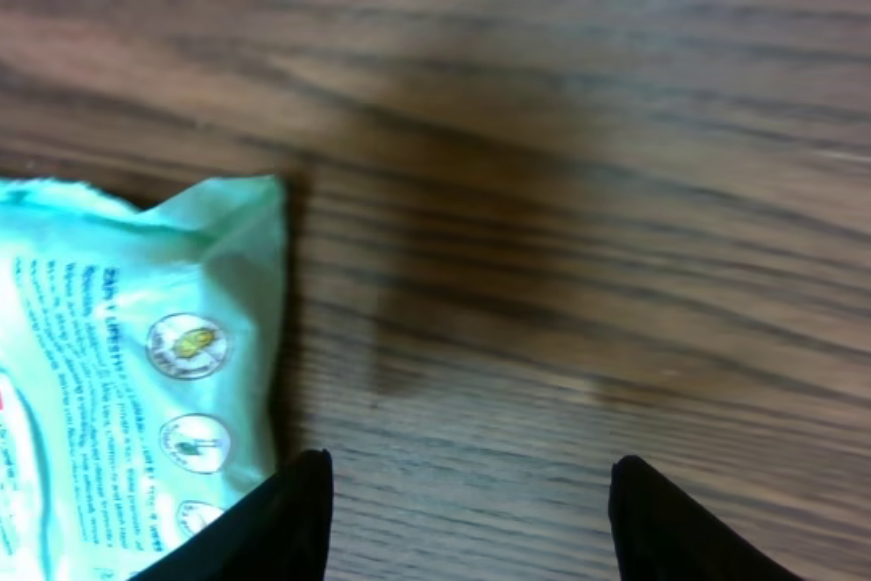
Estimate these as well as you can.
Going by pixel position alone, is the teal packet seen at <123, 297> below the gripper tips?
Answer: No
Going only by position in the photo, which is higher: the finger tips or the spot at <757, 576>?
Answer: The finger tips
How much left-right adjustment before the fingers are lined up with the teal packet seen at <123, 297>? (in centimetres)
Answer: Left 6.2 cm
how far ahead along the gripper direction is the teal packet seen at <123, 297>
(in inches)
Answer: 0.4 in
